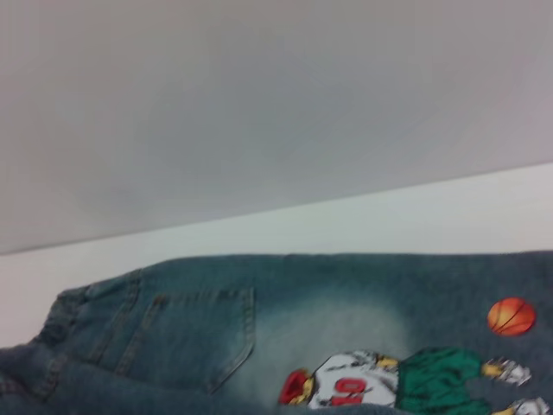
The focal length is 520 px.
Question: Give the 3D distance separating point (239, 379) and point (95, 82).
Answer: 0.30 m

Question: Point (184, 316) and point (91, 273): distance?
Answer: 0.20 m

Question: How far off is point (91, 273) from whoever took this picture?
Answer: 0.61 m

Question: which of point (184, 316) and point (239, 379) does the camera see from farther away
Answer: point (184, 316)

